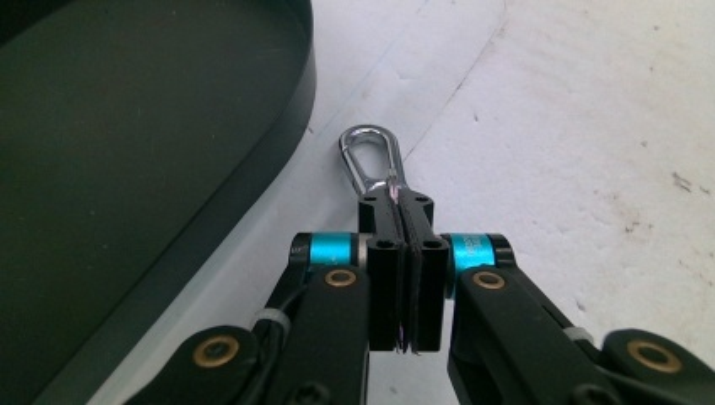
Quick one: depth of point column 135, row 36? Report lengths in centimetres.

16.0 cm

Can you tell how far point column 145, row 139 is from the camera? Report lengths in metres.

0.144 m

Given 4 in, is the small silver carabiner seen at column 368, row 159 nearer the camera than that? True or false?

False

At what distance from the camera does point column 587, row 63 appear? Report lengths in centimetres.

17.1 cm

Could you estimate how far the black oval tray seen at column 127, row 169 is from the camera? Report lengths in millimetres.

140 mm

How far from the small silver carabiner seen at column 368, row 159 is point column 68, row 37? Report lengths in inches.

5.6 in

